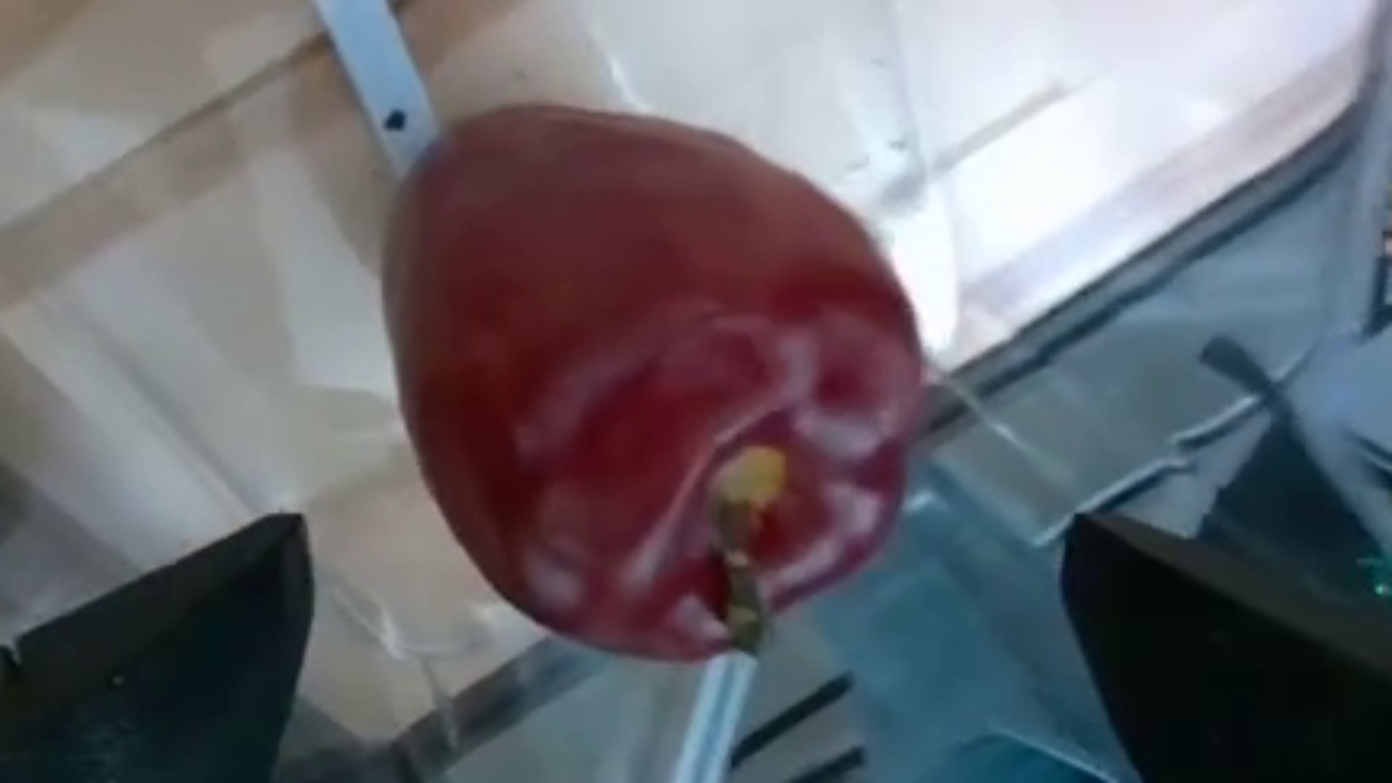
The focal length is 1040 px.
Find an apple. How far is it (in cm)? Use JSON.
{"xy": [652, 380], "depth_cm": 10.5}
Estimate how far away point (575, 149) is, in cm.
12.8
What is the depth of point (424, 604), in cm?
22.6
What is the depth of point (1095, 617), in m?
0.10
